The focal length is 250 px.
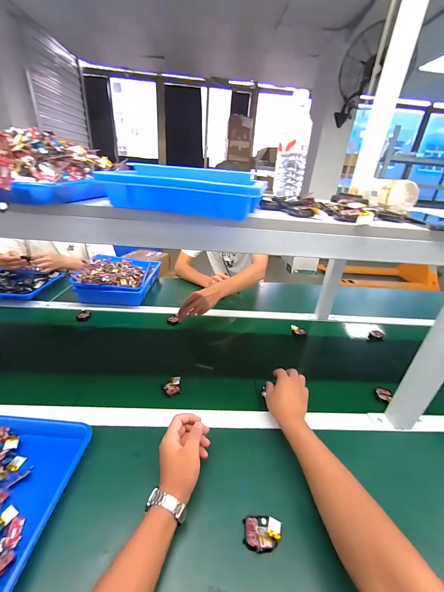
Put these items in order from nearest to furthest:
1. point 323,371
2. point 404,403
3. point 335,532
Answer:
1. point 335,532
2. point 404,403
3. point 323,371

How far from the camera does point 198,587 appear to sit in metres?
0.314

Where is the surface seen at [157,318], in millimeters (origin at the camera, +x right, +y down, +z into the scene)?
(-244, 85, 930)

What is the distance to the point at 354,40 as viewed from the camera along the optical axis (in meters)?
1.696

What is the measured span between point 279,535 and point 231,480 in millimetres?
95

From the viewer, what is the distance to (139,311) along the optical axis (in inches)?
35.82

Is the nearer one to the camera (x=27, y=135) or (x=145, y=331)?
(x=27, y=135)

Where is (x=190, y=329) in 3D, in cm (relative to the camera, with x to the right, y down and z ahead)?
(-11.0, 11.6, 86.0)

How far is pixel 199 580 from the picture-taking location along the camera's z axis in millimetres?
319

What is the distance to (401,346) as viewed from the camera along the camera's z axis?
74.5cm

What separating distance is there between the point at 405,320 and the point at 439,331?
1.208ft

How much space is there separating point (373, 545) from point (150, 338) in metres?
0.688

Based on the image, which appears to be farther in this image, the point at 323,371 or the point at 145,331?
the point at 323,371

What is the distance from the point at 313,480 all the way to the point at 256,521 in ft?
0.344

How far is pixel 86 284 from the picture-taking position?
2.748 ft

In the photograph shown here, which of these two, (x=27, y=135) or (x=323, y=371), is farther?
(x=323, y=371)

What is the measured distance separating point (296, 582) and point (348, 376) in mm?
685

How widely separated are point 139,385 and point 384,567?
55.1 centimetres

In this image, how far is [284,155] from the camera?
0.585 m

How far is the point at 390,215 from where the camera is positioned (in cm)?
41.0

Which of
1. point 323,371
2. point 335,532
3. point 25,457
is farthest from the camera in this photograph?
point 323,371

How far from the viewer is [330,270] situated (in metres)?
0.809

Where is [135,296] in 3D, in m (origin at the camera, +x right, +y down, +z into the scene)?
(-0.307, 0.002, 0.874)
